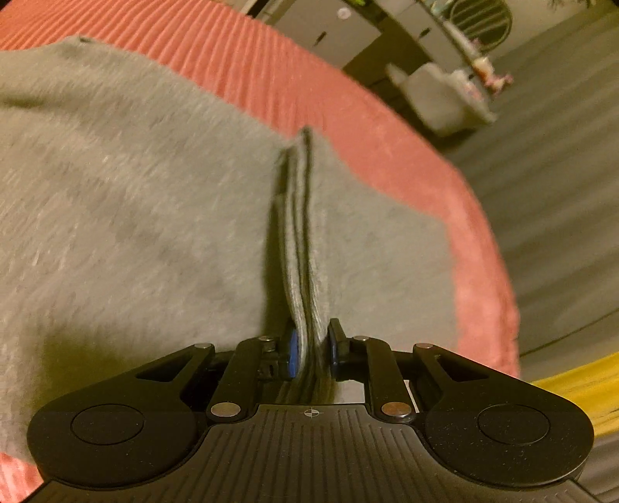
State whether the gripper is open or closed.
Closed on something

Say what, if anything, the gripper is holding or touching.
The gripper is pinching a fold of greyish cloth.

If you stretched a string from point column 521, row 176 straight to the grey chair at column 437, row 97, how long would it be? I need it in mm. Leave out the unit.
608

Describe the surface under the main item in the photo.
A ribbed, coral-red padded surface, like a bedspread

